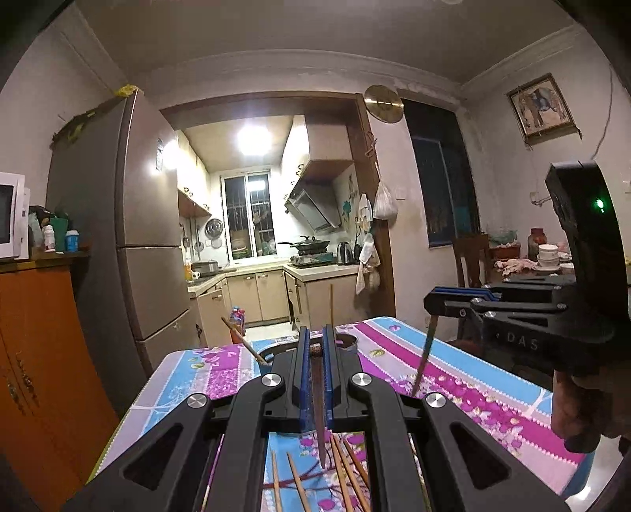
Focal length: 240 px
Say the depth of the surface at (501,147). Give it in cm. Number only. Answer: 159.3
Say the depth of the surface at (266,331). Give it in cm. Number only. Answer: 298.8
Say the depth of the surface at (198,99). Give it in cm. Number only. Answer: 125.7
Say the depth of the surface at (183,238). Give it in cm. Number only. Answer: 295.0
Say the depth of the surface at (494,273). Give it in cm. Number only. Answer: 115.4
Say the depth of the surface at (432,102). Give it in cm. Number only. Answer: 174.6
